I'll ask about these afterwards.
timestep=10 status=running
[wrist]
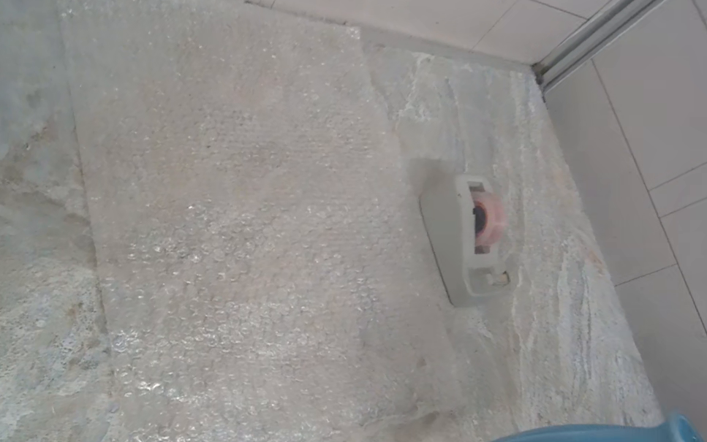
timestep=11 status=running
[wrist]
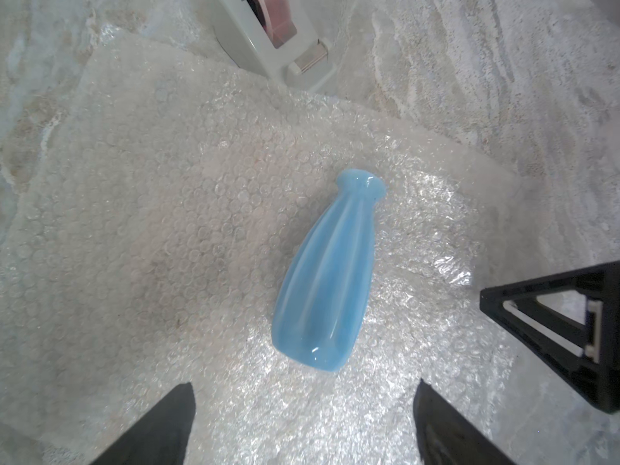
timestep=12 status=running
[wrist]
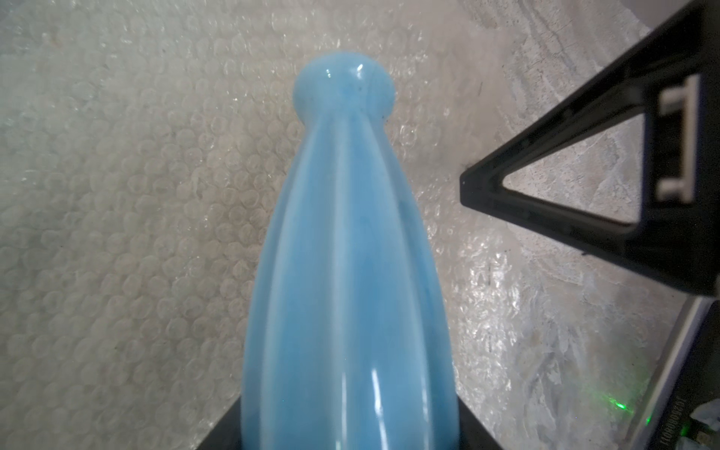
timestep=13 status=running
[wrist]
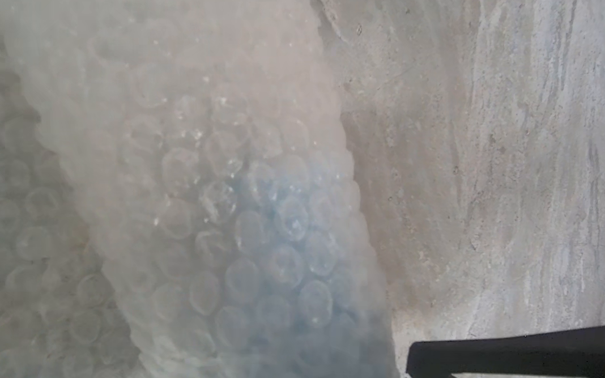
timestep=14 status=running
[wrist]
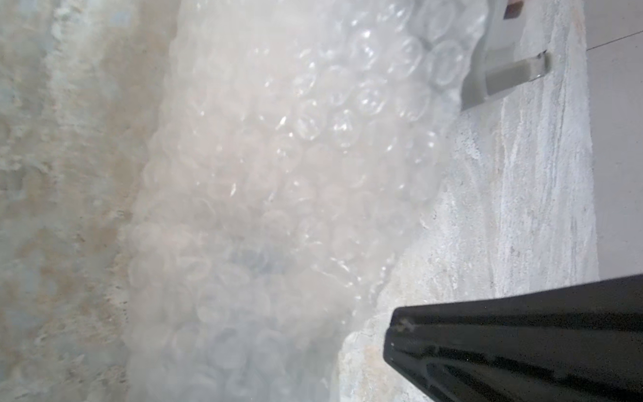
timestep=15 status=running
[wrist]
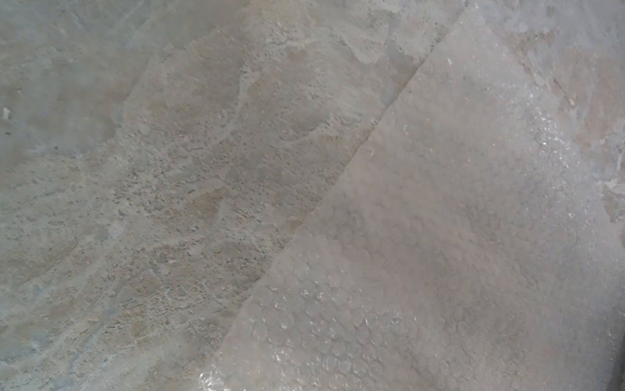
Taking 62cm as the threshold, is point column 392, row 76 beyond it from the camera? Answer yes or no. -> No.
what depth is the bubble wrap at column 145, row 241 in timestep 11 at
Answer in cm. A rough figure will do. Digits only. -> 20
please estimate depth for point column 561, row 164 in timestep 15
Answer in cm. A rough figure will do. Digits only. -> 35
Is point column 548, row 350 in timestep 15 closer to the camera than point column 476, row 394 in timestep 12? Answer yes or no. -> No.
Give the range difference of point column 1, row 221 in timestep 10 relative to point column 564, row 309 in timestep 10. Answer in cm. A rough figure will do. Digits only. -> -27
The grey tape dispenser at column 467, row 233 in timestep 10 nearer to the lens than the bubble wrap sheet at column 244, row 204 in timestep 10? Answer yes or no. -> No.
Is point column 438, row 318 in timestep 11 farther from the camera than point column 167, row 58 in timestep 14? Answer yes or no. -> Yes.
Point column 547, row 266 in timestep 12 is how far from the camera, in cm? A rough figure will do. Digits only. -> 16
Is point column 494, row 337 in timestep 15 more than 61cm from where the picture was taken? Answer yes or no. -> No.
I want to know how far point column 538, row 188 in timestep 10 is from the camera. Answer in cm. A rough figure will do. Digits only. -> 63
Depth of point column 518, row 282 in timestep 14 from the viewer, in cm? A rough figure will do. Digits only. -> 30
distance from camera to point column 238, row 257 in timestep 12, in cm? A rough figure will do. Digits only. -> 13
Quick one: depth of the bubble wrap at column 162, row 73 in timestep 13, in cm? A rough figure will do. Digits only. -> 9
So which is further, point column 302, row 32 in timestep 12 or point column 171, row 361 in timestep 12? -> point column 302, row 32 in timestep 12
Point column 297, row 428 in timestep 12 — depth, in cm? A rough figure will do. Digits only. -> 5
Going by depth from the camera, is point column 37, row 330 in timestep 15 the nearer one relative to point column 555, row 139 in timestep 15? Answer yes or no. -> Yes.
